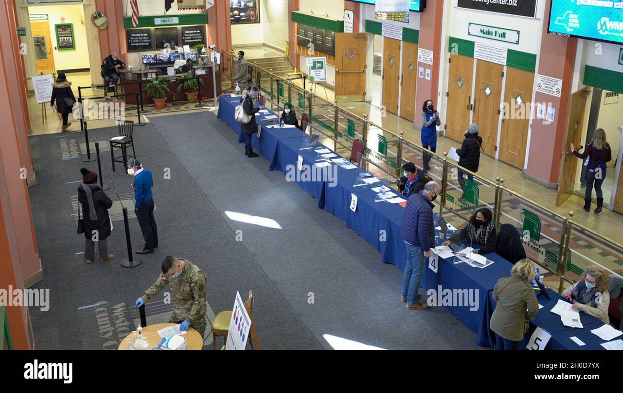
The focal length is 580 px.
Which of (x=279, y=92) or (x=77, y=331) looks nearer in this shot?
(x=77, y=331)

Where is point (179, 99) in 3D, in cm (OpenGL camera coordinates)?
(-441, 325, -1952)

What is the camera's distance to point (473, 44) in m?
14.1

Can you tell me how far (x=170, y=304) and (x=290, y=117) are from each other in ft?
22.2

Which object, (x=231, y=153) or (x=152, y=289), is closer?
(x=152, y=289)

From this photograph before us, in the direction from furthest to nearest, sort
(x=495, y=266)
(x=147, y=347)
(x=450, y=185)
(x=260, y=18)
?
(x=260, y=18), (x=450, y=185), (x=495, y=266), (x=147, y=347)

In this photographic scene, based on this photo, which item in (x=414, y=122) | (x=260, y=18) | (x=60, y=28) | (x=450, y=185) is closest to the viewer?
(x=450, y=185)

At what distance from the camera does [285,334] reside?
7305 millimetres

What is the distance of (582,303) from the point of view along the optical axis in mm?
6480

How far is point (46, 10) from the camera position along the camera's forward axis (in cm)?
2373

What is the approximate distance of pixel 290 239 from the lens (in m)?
9.79

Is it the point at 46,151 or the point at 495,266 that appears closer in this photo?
the point at 495,266

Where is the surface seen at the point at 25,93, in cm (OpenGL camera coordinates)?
(-788, 286, -1605)

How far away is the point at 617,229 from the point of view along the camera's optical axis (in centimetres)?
1028

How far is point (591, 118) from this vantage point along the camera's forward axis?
12836 mm

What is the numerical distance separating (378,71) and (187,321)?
20505 millimetres

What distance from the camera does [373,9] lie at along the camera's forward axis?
18.2 meters

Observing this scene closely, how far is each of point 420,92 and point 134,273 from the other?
404 inches

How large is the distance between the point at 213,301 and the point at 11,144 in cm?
387

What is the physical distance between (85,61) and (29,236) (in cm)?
1854

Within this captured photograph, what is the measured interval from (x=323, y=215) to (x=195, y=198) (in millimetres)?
2667

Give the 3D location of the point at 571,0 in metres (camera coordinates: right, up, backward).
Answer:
(4.72, 3.56, -10.55)

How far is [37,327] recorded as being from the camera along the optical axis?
750 centimetres
